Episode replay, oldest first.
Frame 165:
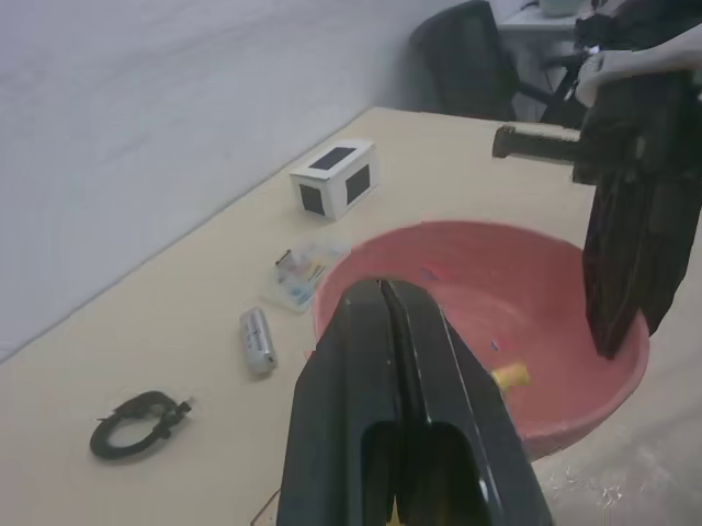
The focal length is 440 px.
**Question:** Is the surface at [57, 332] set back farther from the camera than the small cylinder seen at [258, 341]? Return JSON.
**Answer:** {"answer": true}

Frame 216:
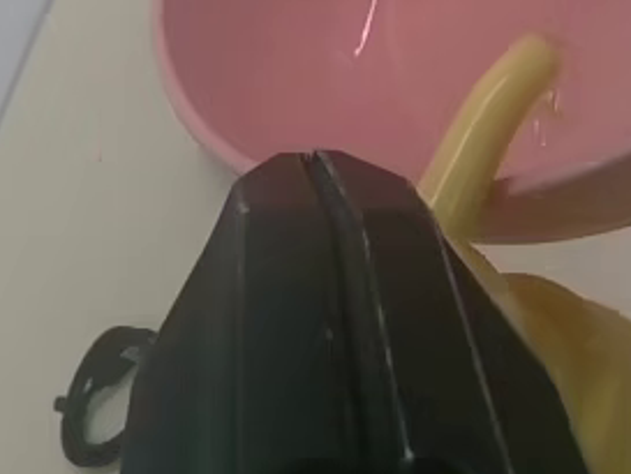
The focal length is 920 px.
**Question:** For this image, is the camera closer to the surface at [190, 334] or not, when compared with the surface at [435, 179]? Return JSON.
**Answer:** {"answer": true}

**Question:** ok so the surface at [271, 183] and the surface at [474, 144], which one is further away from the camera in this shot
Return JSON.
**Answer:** {"answer": "surface at [474, 144]"}

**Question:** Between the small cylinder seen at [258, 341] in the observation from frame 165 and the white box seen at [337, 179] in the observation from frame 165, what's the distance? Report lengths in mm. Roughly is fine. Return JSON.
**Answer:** {"answer_mm": 239}

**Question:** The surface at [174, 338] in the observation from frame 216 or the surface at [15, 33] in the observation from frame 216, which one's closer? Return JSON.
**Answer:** {"answer": "surface at [174, 338] in the observation from frame 216"}

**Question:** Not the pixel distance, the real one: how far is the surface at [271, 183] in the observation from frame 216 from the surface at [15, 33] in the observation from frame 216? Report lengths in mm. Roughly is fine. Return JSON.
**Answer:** {"answer_mm": 593}

